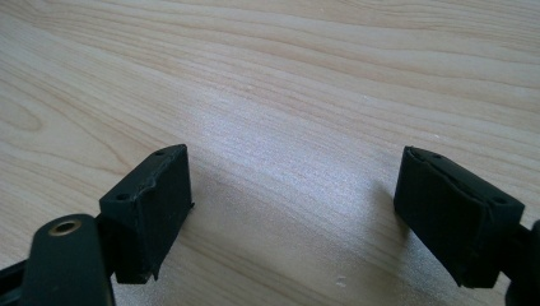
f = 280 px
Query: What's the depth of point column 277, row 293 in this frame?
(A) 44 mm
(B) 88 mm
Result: B
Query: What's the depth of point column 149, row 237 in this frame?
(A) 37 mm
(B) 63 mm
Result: B
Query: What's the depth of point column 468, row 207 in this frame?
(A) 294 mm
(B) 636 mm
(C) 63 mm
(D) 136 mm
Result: C
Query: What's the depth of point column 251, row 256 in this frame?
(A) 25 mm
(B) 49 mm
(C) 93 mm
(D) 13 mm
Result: C
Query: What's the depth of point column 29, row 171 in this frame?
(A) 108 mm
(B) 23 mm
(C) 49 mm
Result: A
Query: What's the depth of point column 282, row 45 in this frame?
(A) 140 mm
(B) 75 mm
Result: A
